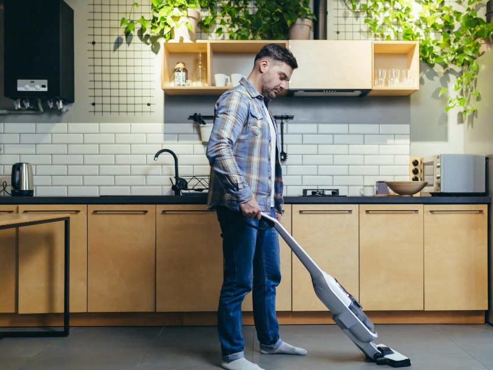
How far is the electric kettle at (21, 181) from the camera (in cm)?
313.3
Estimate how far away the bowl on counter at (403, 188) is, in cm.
302.5
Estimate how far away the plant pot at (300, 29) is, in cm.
319.7
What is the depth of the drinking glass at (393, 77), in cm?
326.2
